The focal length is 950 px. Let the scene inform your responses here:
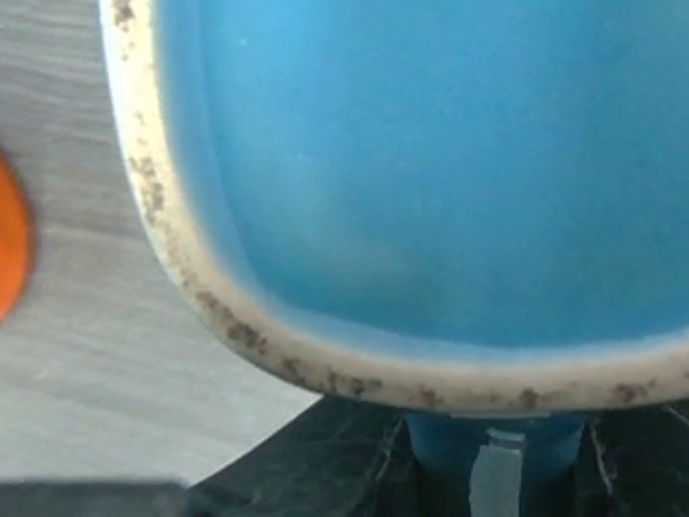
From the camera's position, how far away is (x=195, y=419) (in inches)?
14.07

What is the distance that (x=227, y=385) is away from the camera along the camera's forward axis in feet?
1.149

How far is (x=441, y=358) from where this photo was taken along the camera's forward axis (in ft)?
0.262

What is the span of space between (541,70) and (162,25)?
31mm

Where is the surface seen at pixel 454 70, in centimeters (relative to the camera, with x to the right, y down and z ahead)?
(0.9, -1.5, 7.6)

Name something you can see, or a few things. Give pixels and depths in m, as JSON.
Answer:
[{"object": "blue cup", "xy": [500, 31], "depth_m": 0.075}]

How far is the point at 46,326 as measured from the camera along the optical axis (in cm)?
37.5

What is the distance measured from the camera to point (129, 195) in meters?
0.353

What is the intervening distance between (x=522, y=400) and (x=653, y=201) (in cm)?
2.0

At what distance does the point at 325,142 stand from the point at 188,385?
28.7 cm

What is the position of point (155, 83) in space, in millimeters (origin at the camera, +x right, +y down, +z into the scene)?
(-15, -14, 80)

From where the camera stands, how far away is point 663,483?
3.01 inches

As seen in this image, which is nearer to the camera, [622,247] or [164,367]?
[622,247]

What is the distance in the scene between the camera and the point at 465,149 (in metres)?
0.077

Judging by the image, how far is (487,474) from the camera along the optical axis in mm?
96

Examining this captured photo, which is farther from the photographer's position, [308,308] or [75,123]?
[75,123]
